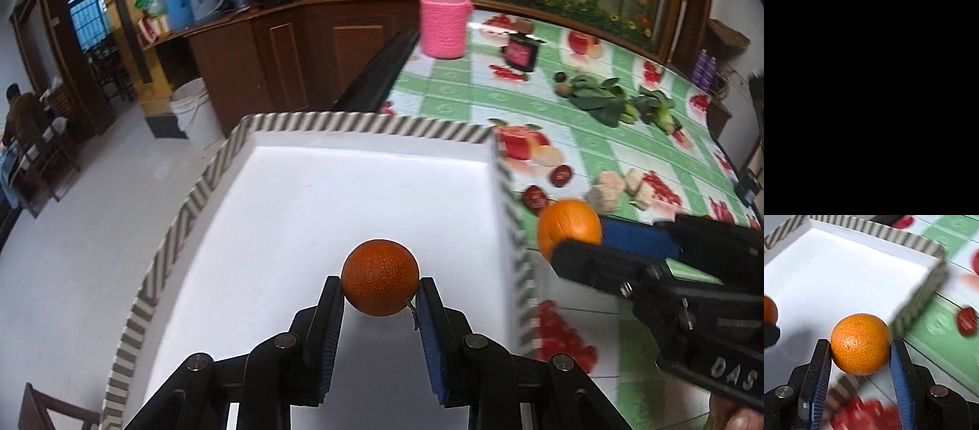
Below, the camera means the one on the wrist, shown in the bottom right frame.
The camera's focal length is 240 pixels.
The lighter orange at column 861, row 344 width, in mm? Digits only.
30

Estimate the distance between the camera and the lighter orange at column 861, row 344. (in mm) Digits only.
113

